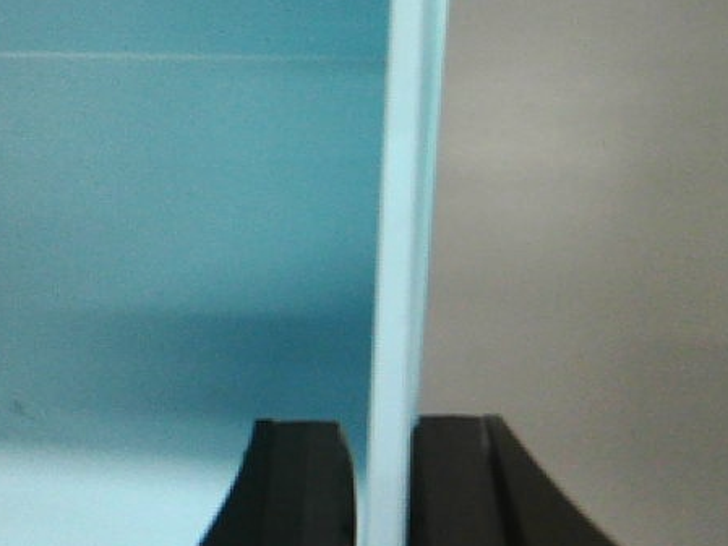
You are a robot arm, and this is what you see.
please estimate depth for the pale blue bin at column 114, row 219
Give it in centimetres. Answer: 20.3 centimetres.
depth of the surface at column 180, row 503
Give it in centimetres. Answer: 21.1 centimetres.
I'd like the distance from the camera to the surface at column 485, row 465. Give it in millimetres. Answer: 102 millimetres.
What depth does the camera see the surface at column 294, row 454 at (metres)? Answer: 0.103 metres.
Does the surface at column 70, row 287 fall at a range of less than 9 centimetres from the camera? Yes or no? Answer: No.
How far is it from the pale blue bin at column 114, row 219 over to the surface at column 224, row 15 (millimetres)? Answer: 66 millimetres.
